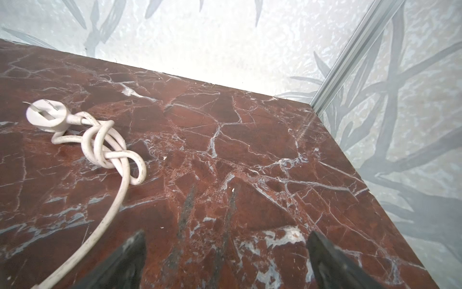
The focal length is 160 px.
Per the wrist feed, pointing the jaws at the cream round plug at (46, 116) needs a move up.
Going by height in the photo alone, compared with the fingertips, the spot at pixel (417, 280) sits lower.
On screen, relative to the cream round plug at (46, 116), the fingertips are lower.
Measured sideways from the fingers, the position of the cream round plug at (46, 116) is 0.21 m left.
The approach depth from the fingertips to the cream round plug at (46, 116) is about 0.13 m.
